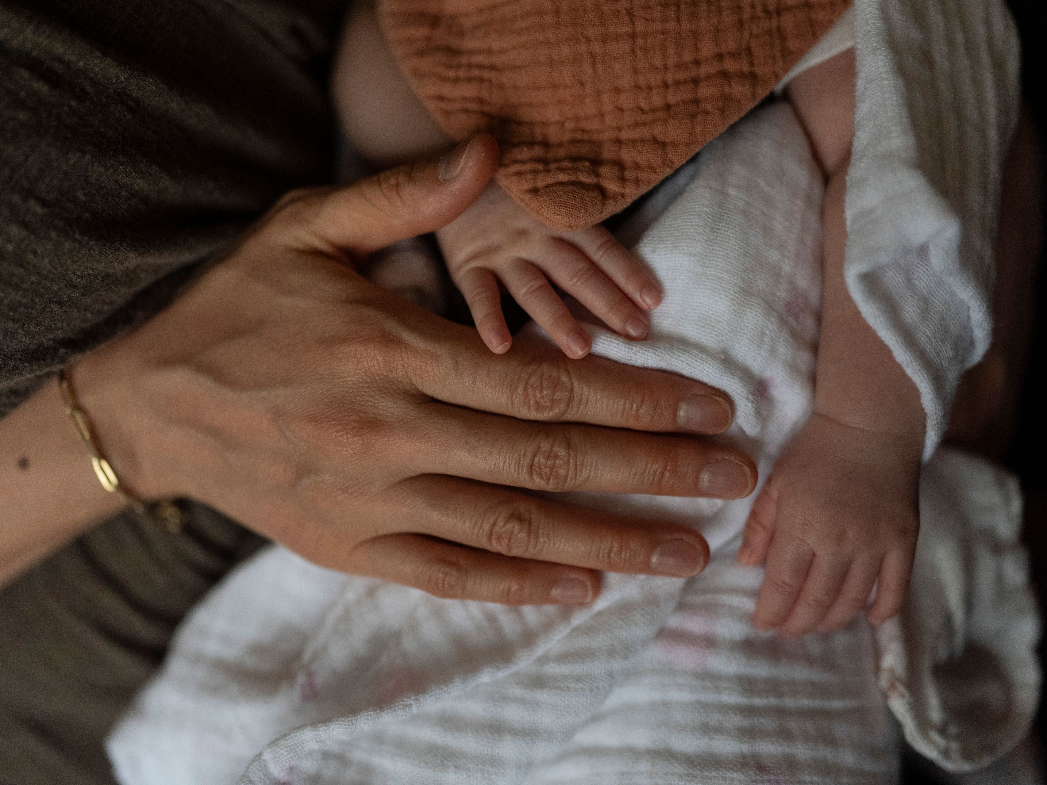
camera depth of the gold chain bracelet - 8.6 inches
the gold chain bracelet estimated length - 2.2 inches
